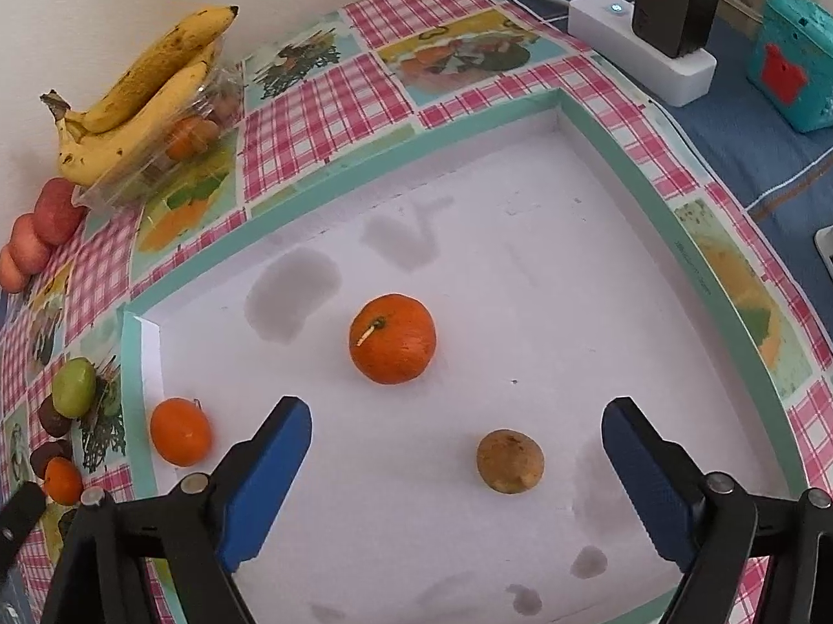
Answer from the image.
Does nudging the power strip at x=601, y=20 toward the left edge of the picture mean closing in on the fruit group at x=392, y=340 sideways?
Yes.
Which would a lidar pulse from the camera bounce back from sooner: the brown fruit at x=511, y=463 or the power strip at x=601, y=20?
The brown fruit.
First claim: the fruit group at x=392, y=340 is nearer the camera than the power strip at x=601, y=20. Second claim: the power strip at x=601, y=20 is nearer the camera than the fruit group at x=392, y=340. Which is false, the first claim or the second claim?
The second claim.
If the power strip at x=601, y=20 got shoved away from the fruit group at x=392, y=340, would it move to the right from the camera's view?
Yes.
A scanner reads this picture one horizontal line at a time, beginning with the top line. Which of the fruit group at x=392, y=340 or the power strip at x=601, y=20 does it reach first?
The power strip.
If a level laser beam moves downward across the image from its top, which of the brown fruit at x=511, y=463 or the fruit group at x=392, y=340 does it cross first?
The fruit group.
